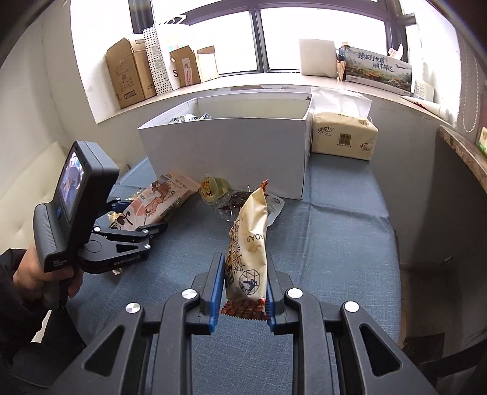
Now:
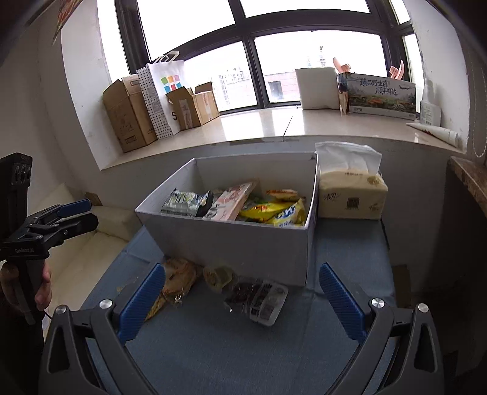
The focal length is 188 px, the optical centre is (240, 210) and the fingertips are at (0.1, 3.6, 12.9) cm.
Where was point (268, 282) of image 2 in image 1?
[265, 192]
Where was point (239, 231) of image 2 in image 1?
[240, 127]
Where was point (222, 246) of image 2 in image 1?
[221, 149]
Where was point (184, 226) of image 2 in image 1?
[184, 131]
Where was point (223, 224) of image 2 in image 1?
[222, 121]
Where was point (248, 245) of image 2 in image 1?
[247, 143]
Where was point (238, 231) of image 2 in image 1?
[239, 126]
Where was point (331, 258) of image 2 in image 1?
[326, 181]
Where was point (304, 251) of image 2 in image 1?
[301, 153]
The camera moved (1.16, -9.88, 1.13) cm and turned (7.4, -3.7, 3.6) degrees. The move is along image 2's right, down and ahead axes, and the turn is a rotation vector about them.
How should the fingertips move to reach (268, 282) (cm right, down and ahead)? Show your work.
Same point in image 1: (265, 192)
Lens distortion: too large to triangulate
Estimated depth ≈ 25.8 cm
Right of the camera ≈ 4.2 cm
Down from the camera ≈ 10.6 cm
From the fingertips = (right, down, depth) − fingertips = (4.2, 10.6, 25.8) − (0.1, 3.6, 12.9) = (4.1, 7.0, 12.9) cm
Between the fingers? no
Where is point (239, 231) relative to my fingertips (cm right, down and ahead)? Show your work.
Same point in image 1: (240, 127)
Lens distortion: too large to triangulate
Estimated depth ≈ 21.5 cm
Right of the camera = (x − centre x) × depth ÷ focal length = (239 − 240) × 21.5 ÷ 188 = -0.1 cm
Down from the camera = (y − centre y) × depth ÷ focal length = (231 − 210) × 21.5 ÷ 188 = 2.4 cm
From the fingertips = (right, down, depth) − fingertips = (-0.1, 2.4, 21.5) − (0.1, 3.6, 12.9) = (-0.2, -1.2, 8.6) cm
Between the fingers? no
